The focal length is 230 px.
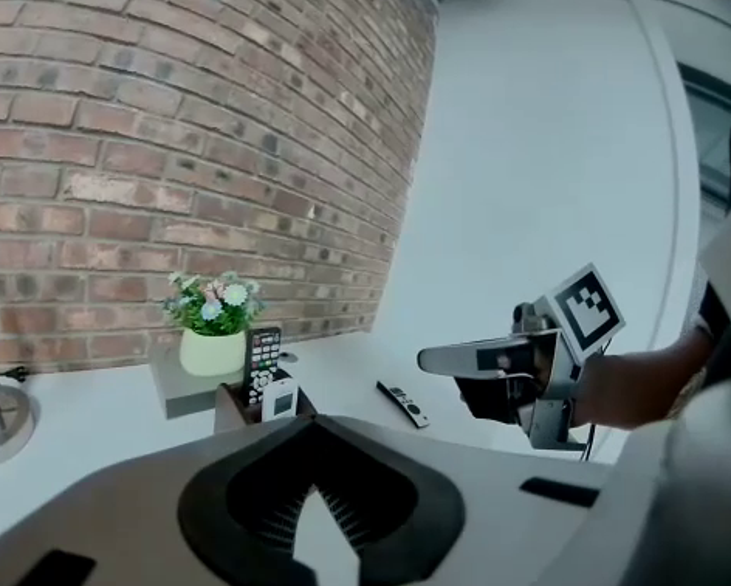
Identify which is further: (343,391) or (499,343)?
(343,391)

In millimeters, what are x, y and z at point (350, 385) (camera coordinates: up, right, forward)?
(-238, -32, 579)

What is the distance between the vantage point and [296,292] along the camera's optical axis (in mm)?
658

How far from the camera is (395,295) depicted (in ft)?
3.529

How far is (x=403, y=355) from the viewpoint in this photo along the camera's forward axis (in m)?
0.906

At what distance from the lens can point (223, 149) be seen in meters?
0.374

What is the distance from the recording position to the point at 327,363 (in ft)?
2.146

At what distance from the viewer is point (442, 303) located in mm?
979

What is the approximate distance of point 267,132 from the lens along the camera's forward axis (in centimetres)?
43.8

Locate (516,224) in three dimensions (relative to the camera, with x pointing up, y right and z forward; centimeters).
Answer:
(26.0, 58.0, 84.4)

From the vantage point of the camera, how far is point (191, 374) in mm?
320

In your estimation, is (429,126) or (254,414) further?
(429,126)

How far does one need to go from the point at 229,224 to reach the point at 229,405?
14.86 inches

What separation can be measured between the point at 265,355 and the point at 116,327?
33.4cm

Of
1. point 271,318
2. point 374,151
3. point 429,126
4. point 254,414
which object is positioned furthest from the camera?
point 429,126

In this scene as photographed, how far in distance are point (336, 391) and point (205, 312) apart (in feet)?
1.164

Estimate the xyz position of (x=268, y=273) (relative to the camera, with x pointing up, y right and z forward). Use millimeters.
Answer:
(52, -243, 558)

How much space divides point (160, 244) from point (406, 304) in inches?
36.44

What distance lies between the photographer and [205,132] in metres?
0.332

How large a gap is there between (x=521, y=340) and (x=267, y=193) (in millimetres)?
539

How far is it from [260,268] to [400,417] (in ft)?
1.600

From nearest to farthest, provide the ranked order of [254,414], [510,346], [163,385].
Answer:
[510,346], [254,414], [163,385]

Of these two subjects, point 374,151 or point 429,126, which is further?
point 429,126
